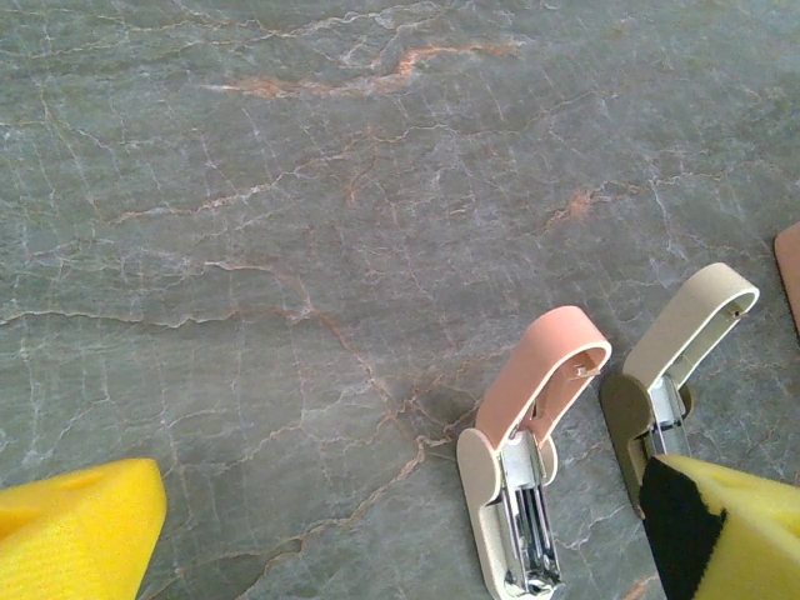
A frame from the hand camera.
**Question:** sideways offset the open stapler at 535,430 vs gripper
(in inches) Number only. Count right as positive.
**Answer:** 1.9

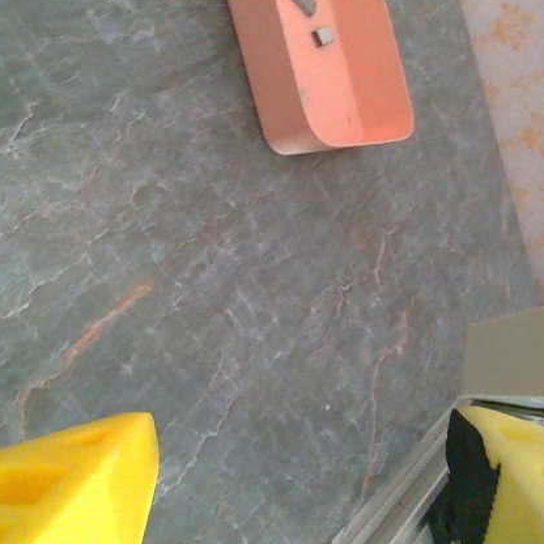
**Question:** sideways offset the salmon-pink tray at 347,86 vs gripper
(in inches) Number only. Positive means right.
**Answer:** 1.4

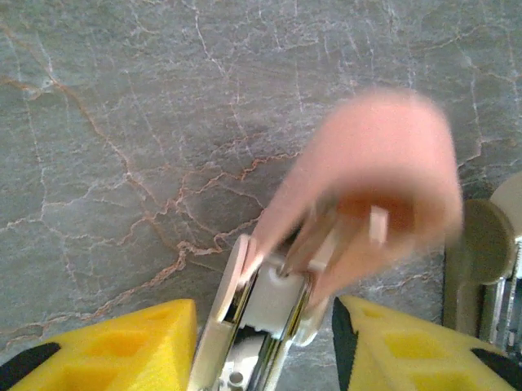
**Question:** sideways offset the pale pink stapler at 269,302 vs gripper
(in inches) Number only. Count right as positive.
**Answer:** 0.1

